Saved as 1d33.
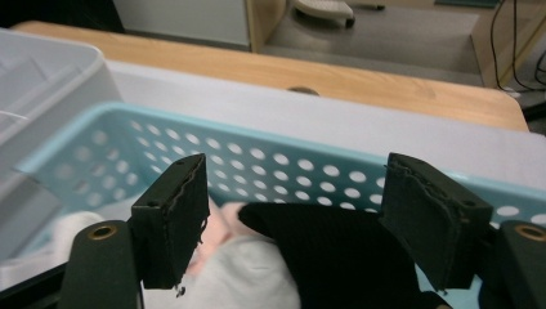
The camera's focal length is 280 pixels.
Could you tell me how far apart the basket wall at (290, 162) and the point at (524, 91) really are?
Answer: They're about 1534 mm apart.
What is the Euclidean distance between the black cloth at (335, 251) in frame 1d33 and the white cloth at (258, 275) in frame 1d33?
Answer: It's about 46 mm.
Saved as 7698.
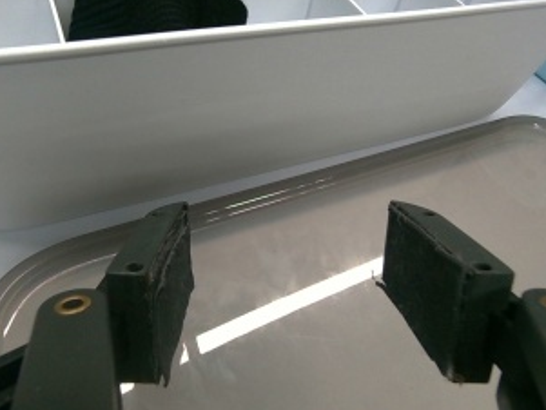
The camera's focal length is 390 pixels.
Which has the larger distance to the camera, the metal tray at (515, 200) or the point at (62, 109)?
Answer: The metal tray at (515, 200) is more distant.
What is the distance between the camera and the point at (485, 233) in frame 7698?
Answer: 186 mm or so.
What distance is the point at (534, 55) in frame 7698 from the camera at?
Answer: I'd estimate 197 mm.
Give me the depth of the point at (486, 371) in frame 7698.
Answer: Depth: 75 mm.
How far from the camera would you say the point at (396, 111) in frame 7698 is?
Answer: The point at (396, 111) in frame 7698 sits about 182 mm away.
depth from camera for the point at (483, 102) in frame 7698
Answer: About 217 mm.
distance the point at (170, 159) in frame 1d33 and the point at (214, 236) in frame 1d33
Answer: About 67 mm apart.
